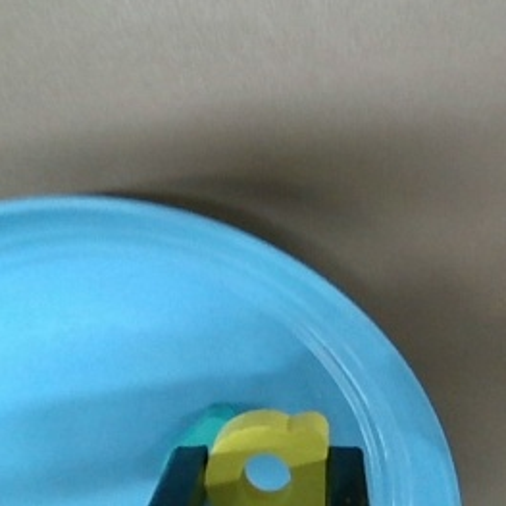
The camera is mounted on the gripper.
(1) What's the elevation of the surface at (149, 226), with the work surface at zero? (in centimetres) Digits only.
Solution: 1.6
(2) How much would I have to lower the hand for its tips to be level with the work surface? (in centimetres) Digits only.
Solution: 5.1
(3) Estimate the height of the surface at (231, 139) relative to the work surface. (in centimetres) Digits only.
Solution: 0.0
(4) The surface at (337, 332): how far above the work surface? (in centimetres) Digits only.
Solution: 1.5
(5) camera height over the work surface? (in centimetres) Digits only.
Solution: 19.9
